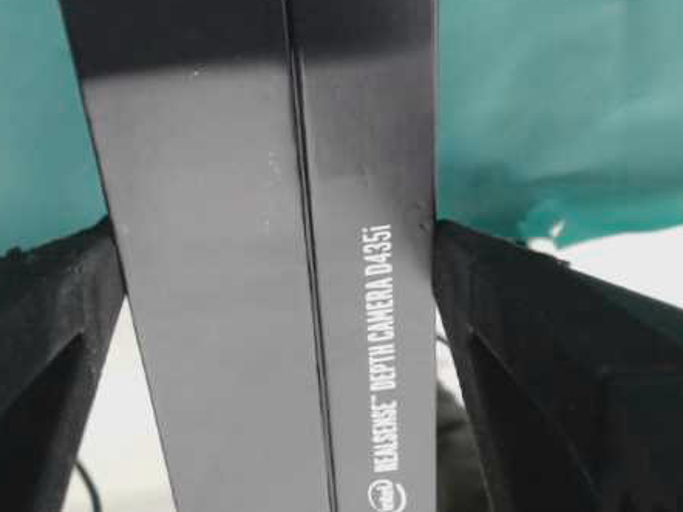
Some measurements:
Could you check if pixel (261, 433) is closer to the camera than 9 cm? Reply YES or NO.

NO

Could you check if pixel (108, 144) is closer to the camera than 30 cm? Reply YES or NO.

YES

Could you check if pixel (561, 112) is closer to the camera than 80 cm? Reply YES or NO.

YES

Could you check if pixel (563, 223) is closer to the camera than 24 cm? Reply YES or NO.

NO

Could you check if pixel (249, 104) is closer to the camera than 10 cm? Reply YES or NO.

NO

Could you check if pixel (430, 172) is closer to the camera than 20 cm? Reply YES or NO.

YES

